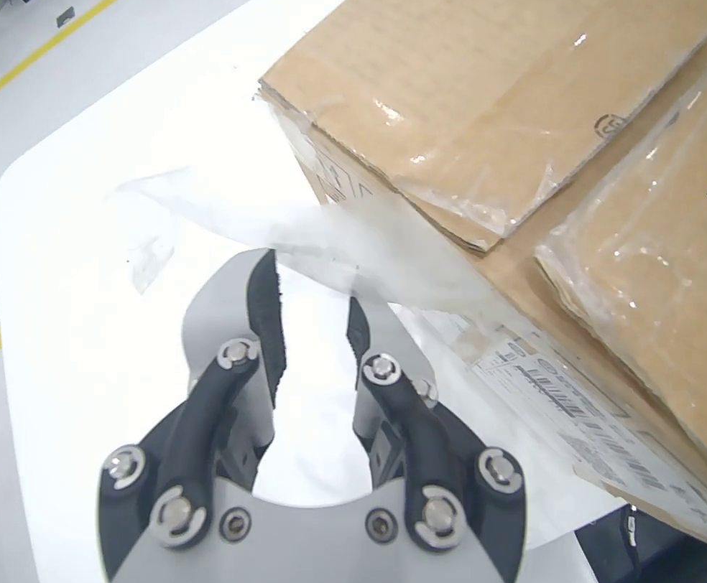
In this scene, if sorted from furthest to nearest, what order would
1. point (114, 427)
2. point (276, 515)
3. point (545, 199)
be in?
point (114, 427) > point (545, 199) > point (276, 515)

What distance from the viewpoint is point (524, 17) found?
4.85 inches

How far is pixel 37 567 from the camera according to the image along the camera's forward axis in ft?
0.84

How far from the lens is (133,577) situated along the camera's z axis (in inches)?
1.92

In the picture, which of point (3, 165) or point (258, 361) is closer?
point (258, 361)

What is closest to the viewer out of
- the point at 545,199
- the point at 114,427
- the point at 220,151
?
the point at 545,199

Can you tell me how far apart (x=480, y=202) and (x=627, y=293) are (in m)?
0.04

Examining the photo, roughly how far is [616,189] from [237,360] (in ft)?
0.37

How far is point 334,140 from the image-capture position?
12.3cm

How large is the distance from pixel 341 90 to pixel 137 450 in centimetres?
13.2

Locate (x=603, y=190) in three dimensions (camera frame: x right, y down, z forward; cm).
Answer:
(7.0, -2.8, 10.0)

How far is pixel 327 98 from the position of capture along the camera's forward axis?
0.419 feet

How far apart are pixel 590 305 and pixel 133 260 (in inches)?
14.29

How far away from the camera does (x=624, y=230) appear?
97 millimetres

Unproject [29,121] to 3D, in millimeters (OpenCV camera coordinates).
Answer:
(-1497, -791, 1333)

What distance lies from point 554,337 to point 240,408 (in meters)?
0.09

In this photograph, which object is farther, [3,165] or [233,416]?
[3,165]

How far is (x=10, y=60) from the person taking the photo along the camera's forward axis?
1.50m

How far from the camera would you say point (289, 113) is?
0.13 meters

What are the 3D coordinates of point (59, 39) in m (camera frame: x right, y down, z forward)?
(-1.497, -1.297, 1.462)

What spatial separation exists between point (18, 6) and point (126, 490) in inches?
122.60

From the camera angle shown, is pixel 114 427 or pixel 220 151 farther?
pixel 220 151

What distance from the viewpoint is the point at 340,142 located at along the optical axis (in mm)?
122
